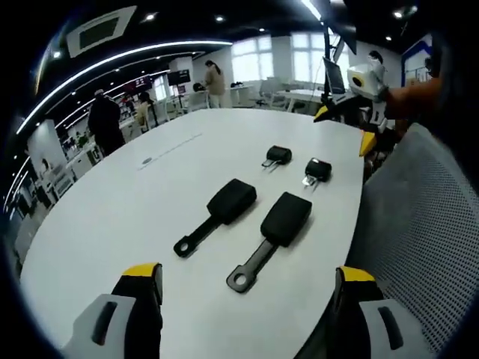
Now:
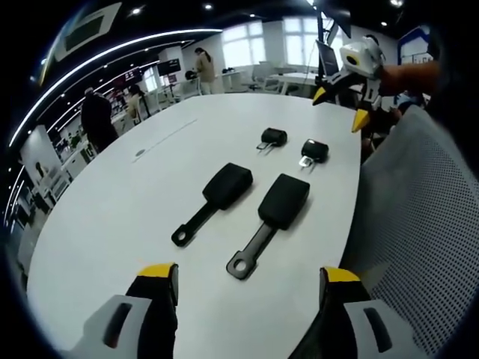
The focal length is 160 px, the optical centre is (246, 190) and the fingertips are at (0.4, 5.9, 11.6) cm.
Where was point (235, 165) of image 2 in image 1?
[240, 181]
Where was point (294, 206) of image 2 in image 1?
[296, 224]
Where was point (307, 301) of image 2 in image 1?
[305, 316]
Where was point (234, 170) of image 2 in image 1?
[239, 186]
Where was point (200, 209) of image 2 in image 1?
[204, 222]
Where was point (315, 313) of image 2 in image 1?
[312, 327]
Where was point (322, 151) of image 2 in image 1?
[325, 170]
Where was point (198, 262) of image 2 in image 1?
[199, 274]
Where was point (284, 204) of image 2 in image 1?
[286, 222]
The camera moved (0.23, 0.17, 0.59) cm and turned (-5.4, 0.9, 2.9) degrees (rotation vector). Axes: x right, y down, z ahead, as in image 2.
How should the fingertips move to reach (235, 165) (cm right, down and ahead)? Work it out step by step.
In image 1: (240, 181)
Lens distortion: small
Without the rotation = (240, 181) rotated by (5.4, -0.9, -2.9) degrees = (237, 166)
Shift in x = 237 - 235 = 2 px, too small to triangulate
Depth ≈ 26.3 cm
Right of the camera = (x - centre x) × depth / focal length = (235 - 246) × 26.3 / 160 = -1.8 cm
Down from the camera = (y - centre y) × depth / focal length = (165 - 190) × 26.3 / 160 = -4.1 cm
From the fingertips = (right, down, depth) - fingertips = (-1.8, -4.1, 26.3) - (0.4, 5.9, 11.6) = (-2.2, -10.0, 14.7) cm
Is that point where the fingertips would close? no
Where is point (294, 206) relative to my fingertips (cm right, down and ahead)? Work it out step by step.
In image 1: (296, 224)
Lens distortion: small
Without the rotation = (296, 224) rotated by (5.4, -0.9, -2.9) degrees = (294, 206)
Shift in x = 294 - 294 = 0 px, too small to triangulate
Depth ≈ 20.1 cm
Right of the camera ≈ 6.3 cm
Down from the camera ≈ 2.2 cm
From the fingertips = (right, down, depth) - fingertips = (6.3, 2.2, 20.1) - (0.4, 5.9, 11.6) = (5.9, -3.7, 8.5) cm
Is that point where the fingertips would close? no
